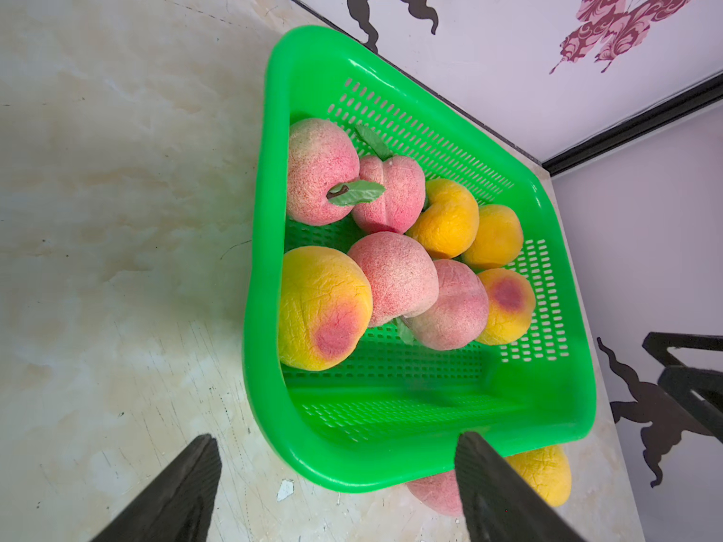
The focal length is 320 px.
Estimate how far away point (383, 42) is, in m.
0.448
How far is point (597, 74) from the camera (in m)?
0.540
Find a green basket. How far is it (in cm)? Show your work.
Position in the image: (363, 423)
Endpoints: (341, 33), (441, 471)
Apparent span = sqrt((441 - 341)^2 + (471 - 33)^2) = 449 px
True span ≈ 26.8 cm
Depth = focal length * true span / apparent span = 320 * 26.8 / 449 = 19.1 cm
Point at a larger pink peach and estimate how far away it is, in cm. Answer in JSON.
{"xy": [322, 150], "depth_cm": 21.5}
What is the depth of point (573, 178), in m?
0.733
